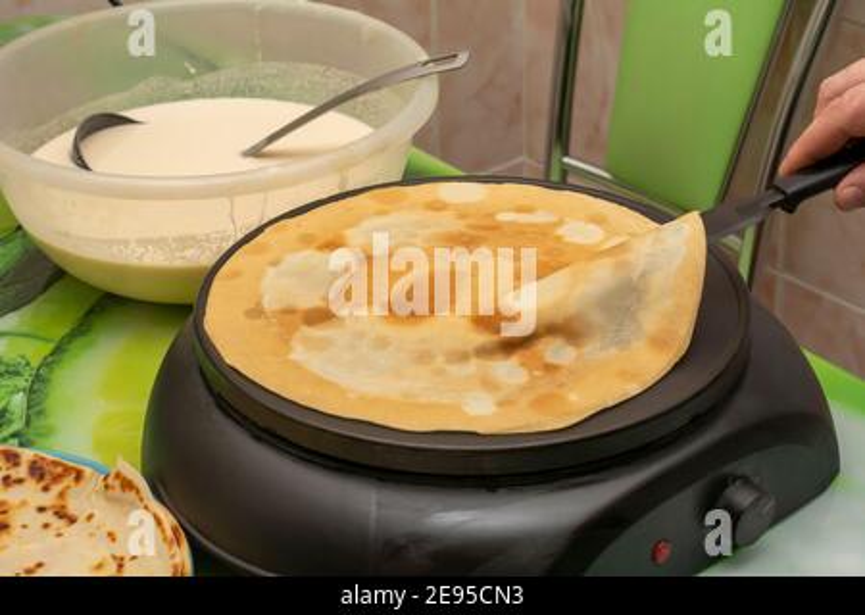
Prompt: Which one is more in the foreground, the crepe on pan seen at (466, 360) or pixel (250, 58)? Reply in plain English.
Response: Depth-wise, of the crepe on pan seen at (466, 360) and pixel (250, 58), the nearer is the crepe on pan seen at (466, 360).

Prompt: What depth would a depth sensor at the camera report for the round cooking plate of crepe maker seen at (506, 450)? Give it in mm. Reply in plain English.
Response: In camera coordinates, the round cooking plate of crepe maker seen at (506, 450) has a depth of 865 mm.

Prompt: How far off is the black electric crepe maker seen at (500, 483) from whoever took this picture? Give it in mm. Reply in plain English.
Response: From where the picture was taken, the black electric crepe maker seen at (500, 483) is about 877 mm away.

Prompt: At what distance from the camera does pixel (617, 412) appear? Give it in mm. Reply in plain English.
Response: From the viewpoint of this photo, pixel (617, 412) is 894 mm away.

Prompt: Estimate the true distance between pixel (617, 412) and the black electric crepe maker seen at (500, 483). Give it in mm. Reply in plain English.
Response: The estimated distance from the black electric crepe maker seen at (500, 483) to pixel (617, 412) is 71 mm.

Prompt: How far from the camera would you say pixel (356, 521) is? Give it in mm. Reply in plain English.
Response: In camera coordinates, pixel (356, 521) has a depth of 880 mm.

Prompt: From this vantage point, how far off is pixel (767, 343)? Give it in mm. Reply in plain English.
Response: Pixel (767, 343) sits 971 mm from the camera.

